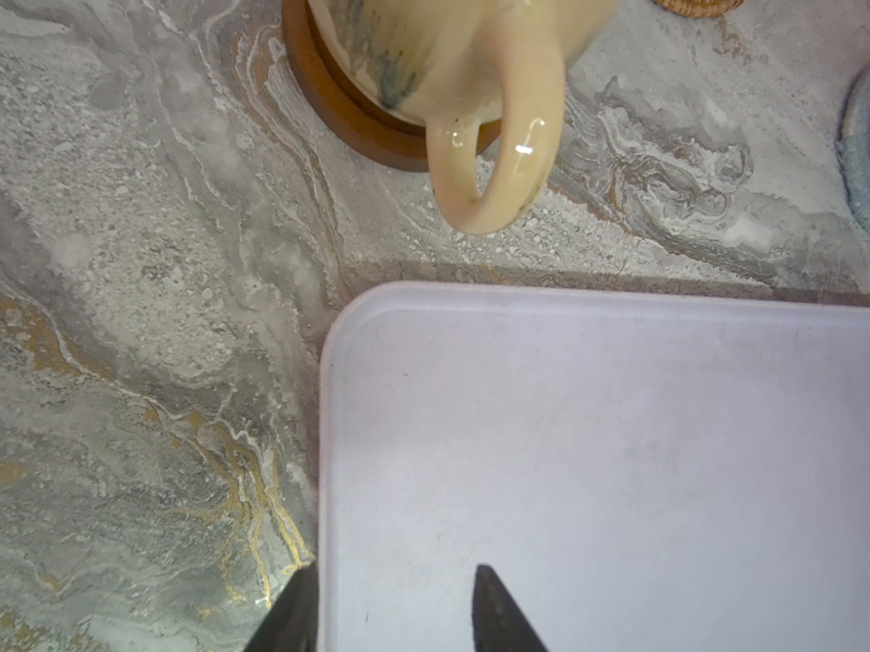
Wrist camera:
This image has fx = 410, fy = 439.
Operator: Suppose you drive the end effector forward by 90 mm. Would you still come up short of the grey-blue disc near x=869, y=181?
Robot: yep
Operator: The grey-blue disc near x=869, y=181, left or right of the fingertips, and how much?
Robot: Close to 0.282 m to the right.
